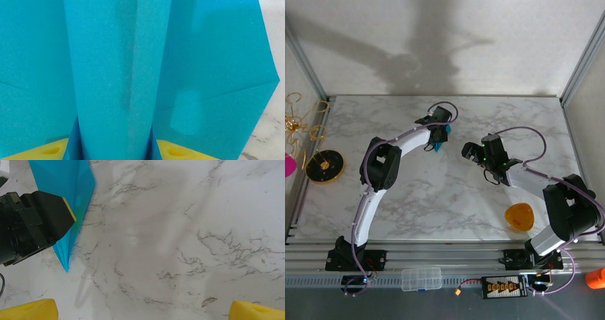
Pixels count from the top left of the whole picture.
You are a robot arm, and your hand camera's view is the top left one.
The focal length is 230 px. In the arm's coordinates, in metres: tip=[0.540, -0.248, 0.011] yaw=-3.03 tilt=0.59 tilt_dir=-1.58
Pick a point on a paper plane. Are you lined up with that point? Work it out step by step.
Paper plane: pixel (112, 56)
Spot straight below the gripper: (113, 151)
Error right in the picture ~ -0.003 m
Error up in the picture ~ 0.034 m
Picture right, in the arm's axes = (cos(yaw), sin(yaw)) = (cos(-3.03), sin(-3.03)) = (-0.994, -0.111)
Picture up, in the arm's axes = (-sin(yaw), cos(yaw)) = (0.111, -0.994)
Move = error right * picture right + error up * picture up = -0.003 * (-0.994, -0.111) + 0.034 * (0.111, -0.994) = (0.007, -0.033) m
Goal = tip + move = (0.540, -0.248) + (0.007, -0.033) = (0.547, -0.281) m
Distance to move = sqrt(0.007**2 + (-0.033)**2) = 0.034 m
Lined up (within 0.02 m)? 0.034 >= 0.02, so no
